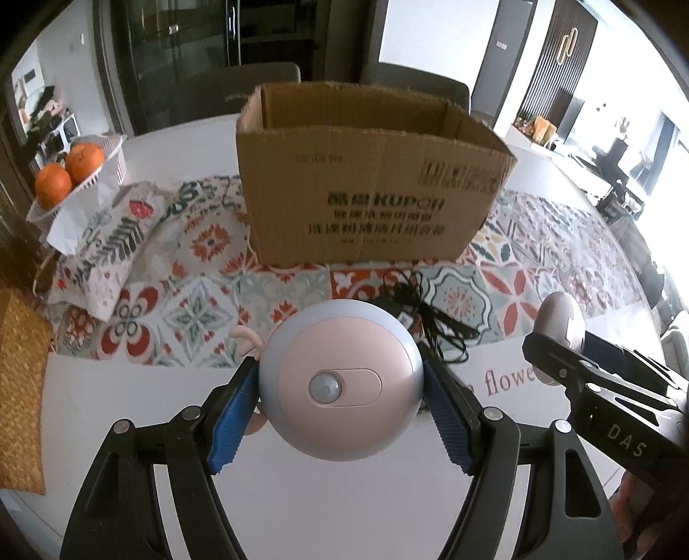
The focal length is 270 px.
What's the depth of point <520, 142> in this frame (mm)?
Point <520, 142> sits about 1812 millimetres away.
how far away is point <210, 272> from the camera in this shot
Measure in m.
It's roughly 0.263 metres from the lens.
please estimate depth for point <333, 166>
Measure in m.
Roughly 0.174 metres from the viewpoint.
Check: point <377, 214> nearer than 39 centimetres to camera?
yes
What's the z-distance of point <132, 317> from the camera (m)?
The depth is 0.226 metres.
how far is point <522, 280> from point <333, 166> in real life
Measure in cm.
It's about 29.4 centimetres.
